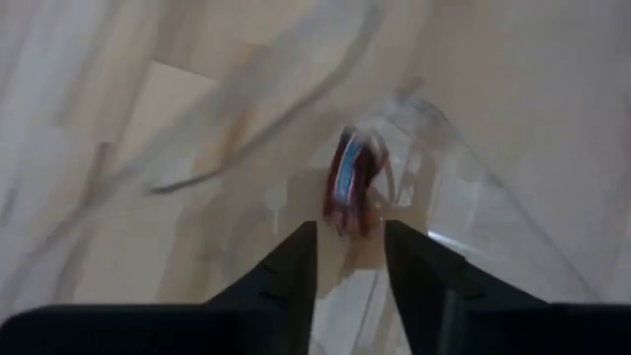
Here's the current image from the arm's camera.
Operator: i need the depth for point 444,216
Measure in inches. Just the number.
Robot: 6.8
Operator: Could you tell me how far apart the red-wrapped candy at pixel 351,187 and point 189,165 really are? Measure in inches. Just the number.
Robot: 3.5
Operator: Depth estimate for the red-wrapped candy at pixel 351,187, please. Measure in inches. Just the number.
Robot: 6.2
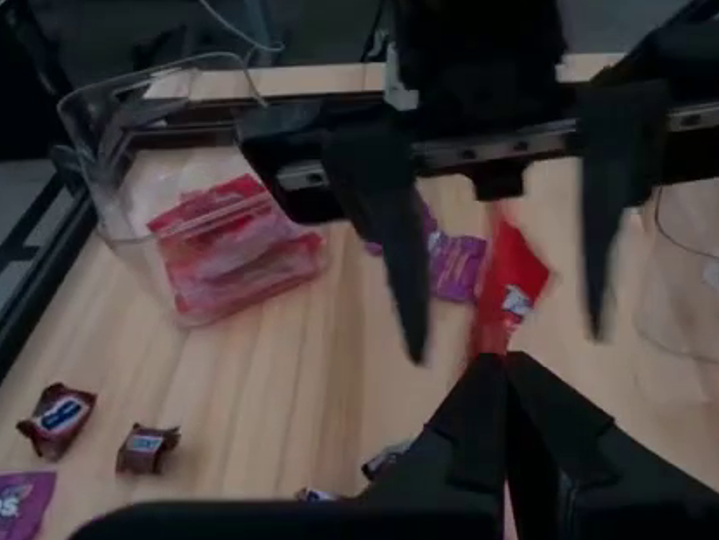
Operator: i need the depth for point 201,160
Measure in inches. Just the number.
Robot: 25.4
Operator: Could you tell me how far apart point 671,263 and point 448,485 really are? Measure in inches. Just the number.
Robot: 17.3
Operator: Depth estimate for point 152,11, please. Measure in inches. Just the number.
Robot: 119.0
